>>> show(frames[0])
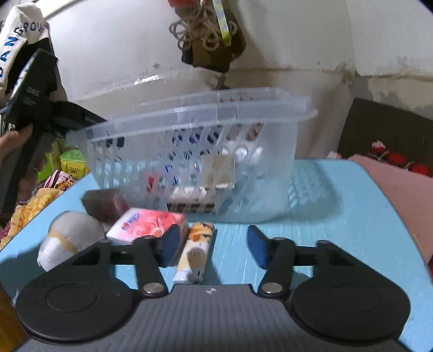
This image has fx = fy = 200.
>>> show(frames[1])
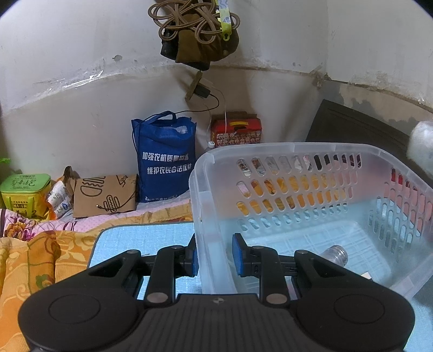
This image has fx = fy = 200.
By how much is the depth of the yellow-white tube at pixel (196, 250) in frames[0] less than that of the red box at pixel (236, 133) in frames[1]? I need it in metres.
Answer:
0.783 metres.
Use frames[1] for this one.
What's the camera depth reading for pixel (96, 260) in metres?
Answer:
0.233 metres.
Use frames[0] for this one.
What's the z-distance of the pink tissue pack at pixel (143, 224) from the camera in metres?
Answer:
0.192 metres.
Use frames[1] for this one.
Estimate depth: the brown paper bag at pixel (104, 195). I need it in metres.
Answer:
0.799 metres.
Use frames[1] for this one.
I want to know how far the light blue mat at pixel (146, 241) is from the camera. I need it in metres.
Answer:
0.267 metres.
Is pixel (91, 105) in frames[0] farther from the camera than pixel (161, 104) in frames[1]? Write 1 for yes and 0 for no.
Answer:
1
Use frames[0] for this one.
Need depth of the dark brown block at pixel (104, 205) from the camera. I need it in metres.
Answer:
0.210 metres.
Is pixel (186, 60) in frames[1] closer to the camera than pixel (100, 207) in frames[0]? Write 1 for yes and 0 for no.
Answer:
0
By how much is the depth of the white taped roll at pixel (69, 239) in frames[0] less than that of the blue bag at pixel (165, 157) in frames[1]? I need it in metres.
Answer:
0.623 metres.
